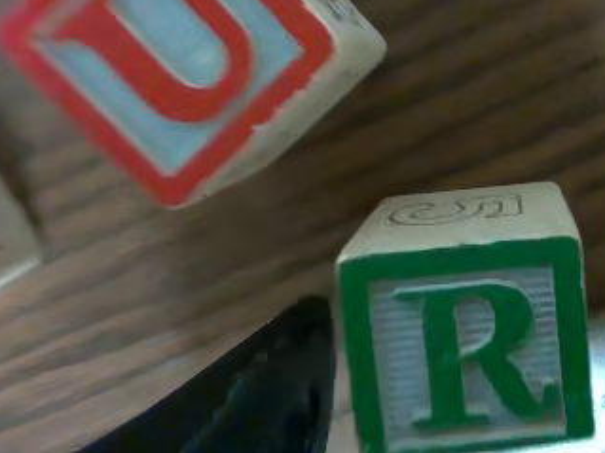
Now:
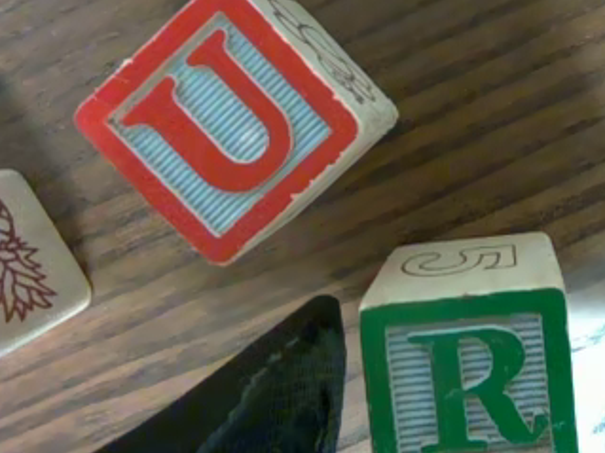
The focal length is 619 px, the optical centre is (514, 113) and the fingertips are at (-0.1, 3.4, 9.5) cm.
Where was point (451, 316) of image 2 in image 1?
[446, 268]
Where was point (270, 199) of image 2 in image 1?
[229, 131]
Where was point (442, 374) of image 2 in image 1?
[436, 337]
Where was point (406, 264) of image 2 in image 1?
[395, 214]
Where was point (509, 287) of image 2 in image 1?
[514, 235]
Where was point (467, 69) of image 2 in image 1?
out of view
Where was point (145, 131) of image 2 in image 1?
[78, 49]
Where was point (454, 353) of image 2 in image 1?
[449, 313]
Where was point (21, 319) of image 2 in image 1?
out of view
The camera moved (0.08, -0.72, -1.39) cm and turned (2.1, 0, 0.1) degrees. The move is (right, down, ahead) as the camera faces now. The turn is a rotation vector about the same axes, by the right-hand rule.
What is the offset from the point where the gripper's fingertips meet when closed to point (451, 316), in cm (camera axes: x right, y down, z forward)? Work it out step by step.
In image 1: (446, 268)
Lens distortion: small
Without the rotation = (446, 268) rotated by (-2.1, 0, -0.1) degrees = (446, 292)
Shift in y = 292 - 316 = -24 px
Pixels from centre = 292 - 113 = 179 px
Depth = (focal length * move down - pixels from centre * move ahead) / shift = (619 * (-0.72) - 179 * (-1.39)) / (-24) = (-445.68 - (-248.81)) / (-24) = -196.87 / (-24) = 8.2 cm
Right of the camera = (x - centre x) * depth / focal length = (451 - 514) * 8.2 / 619 = -0.8 cm
Down from the camera = (y - centre y) * depth / focal length = (316 - 113) * 8.2 / 619 = 2.7 cm
From the fingertips = (right, down, depth) - fingertips = (-0.8, 2.7, 8.2) - (-0.1, 3.4, 9.5) = (-0.7, -0.7, -1.3) cm
If I closed now, would that point be between the fingertips? maybe
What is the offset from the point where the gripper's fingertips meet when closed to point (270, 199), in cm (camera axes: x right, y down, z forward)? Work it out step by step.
In image 1: (229, 131)
Lens distortion: small
Without the rotation = (229, 131) rotated by (-2.1, 0, -0.1) degrees = (229, 154)
Shift in y = 154 - 199 = -45 px
Pixels from centre = 154 - 113 = 41 px
Depth = (focal length * move down - pixels from centre * move ahead) / shift = (619 * (-0.72) - 41 * (-1.39)) / (-45) = (-445.68 - (-56.99)) / (-45) = -388.69 / (-45) = 8.6 cm
Right of the camera = (x - centre x) * depth / focal length = (270 - 514) * 8.6 / 619 = -3.4 cm
Down from the camera = (y - centre y) * depth / focal length = (199 - 113) * 8.6 / 619 = 1.2 cm
From the fingertips = (right, down, depth) - fingertips = (-3.4, 1.2, 8.6) - (-0.1, 3.4, 9.5) = (-3.3, -2.2, -0.9) cm
If I closed now, would that point be between the fingertips? no
